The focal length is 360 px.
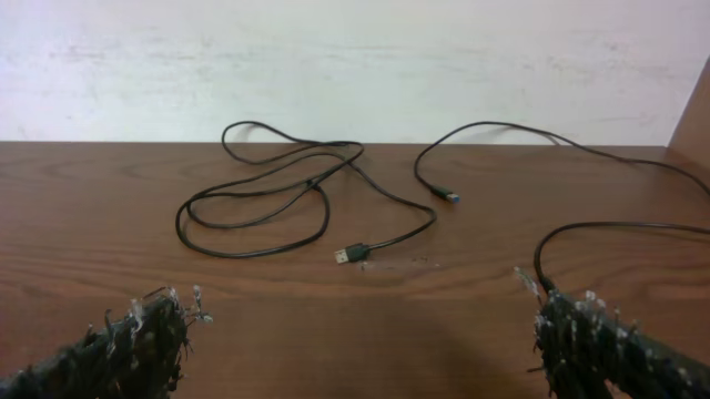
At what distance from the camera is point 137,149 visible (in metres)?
0.585

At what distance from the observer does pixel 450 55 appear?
0.542 metres

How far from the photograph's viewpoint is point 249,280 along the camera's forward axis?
1.111 feet

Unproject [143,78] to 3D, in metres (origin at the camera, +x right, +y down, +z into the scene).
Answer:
(-0.324, -0.187, 0.556)

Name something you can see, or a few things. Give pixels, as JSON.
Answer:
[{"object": "looped black cable", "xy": [250, 255]}]

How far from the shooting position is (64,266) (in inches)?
13.83

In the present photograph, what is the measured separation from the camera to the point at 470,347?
28.0 cm

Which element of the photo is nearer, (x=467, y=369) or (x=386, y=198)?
(x=467, y=369)

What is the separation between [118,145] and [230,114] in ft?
0.641

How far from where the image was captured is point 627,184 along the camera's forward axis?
19.92 inches

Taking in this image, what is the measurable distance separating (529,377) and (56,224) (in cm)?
50.2

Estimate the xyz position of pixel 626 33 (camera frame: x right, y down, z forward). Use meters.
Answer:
(0.405, -0.243, 0.526)

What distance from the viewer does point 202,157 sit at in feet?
1.840

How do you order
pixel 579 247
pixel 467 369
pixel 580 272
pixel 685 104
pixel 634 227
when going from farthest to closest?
pixel 685 104
pixel 634 227
pixel 579 247
pixel 580 272
pixel 467 369

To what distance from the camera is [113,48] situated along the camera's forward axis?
533mm

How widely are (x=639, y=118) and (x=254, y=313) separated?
0.672m

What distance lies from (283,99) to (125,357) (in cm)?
53.9

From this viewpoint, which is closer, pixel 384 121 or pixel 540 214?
pixel 540 214
